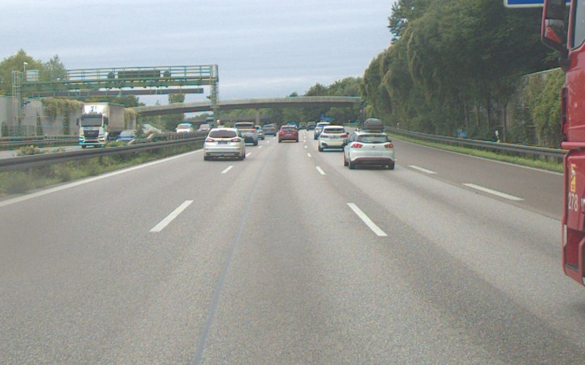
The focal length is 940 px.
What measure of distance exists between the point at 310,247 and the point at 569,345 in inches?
224

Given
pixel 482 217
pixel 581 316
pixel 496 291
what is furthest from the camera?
pixel 482 217

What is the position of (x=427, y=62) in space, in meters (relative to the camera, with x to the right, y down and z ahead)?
(10.69, -9.10, 74.53)

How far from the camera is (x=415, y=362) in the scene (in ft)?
20.9

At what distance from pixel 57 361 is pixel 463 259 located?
6115 millimetres

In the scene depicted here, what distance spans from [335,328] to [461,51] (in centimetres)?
5344

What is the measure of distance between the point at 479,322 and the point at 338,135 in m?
49.2

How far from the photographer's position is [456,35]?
55921mm

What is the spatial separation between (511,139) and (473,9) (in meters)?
7.95

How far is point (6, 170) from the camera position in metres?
21.8

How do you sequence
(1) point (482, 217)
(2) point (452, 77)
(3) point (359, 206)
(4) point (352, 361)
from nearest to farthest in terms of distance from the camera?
(4) point (352, 361) < (1) point (482, 217) < (3) point (359, 206) < (2) point (452, 77)

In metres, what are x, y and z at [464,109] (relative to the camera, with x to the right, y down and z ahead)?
(13.16, -5.35, 72.25)

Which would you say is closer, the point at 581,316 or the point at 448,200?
the point at 581,316

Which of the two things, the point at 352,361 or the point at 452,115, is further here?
the point at 452,115

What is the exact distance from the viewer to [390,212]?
57.6 feet

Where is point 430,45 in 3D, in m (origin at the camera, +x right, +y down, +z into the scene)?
(10.04, -9.46, 68.07)

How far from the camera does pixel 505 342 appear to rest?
274 inches

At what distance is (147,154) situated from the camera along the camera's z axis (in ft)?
143

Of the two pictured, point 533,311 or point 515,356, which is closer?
point 515,356

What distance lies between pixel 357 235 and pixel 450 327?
6.36 m

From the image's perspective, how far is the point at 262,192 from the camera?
893 inches

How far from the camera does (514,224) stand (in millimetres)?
15487

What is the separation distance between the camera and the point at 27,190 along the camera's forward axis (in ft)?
70.2
